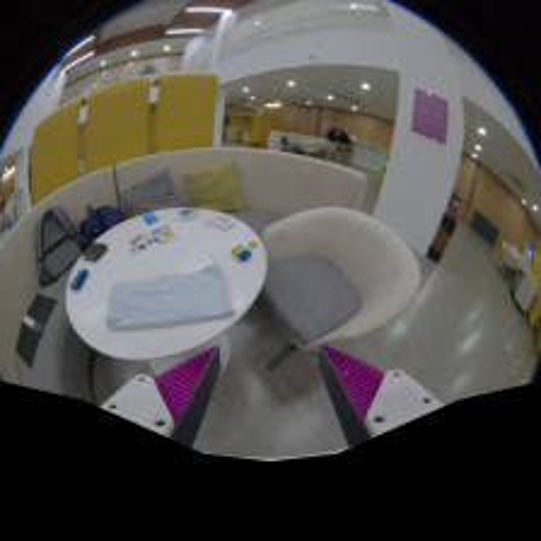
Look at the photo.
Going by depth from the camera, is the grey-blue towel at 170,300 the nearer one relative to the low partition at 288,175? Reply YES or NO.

YES.

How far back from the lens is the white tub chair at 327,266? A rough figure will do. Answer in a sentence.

The range from the camera to the white tub chair at 327,266 is 108 cm.

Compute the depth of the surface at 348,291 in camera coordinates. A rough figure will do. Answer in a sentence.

The camera sees the surface at 348,291 at a depth of 98 cm.

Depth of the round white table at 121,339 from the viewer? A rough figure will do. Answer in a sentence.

In this image, the depth of the round white table at 121,339 is roughly 42 cm.

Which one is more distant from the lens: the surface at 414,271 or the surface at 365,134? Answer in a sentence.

For the surface at 414,271 versus the surface at 365,134, the deeper object is the surface at 365,134.

